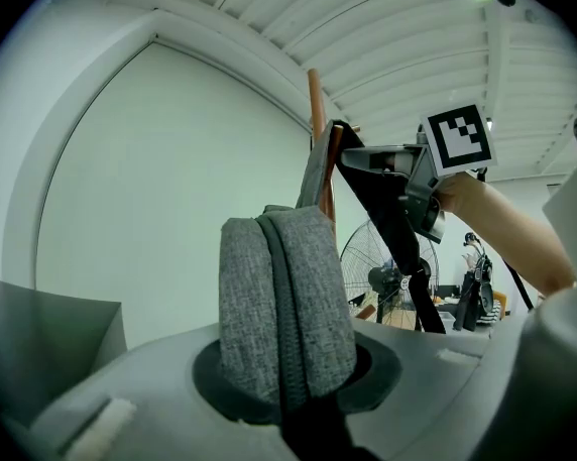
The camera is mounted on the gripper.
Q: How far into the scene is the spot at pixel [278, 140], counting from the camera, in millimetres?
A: 1195 mm
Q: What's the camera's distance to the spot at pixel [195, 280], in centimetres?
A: 66 cm
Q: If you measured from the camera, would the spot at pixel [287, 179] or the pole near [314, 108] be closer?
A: the pole near [314, 108]
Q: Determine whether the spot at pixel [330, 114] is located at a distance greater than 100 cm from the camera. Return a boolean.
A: true
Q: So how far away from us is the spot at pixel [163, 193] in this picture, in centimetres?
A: 60 cm
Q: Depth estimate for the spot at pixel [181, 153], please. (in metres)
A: 0.66 m
